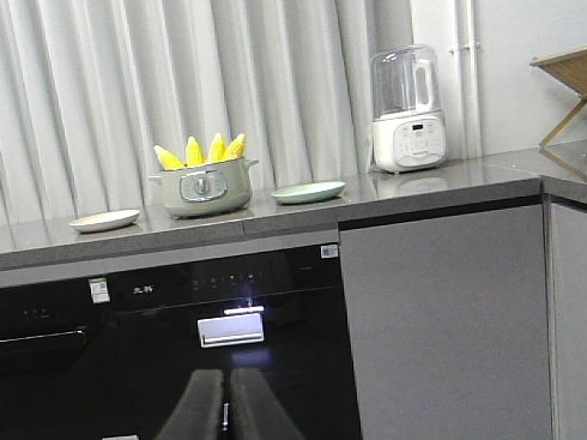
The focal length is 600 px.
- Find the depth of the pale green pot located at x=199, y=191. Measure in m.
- 1.519 m
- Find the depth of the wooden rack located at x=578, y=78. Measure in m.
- 1.742 m
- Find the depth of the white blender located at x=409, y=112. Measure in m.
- 1.808 m
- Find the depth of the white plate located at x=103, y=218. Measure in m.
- 1.679 m
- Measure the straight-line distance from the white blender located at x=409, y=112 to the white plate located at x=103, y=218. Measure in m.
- 0.964 m
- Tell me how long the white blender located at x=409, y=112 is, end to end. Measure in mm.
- 368 mm
